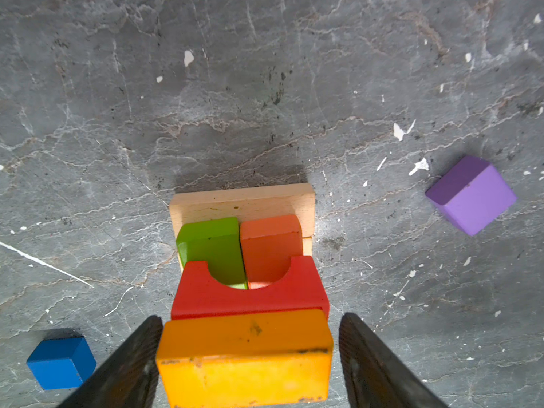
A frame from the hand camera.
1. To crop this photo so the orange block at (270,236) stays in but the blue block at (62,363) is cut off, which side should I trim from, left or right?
Left.
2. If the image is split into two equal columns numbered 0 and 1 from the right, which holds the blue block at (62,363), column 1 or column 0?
Column 1.
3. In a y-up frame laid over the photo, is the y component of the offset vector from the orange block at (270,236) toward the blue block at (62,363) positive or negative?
Negative.
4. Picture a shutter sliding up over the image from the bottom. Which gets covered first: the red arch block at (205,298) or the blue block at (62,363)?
The blue block.
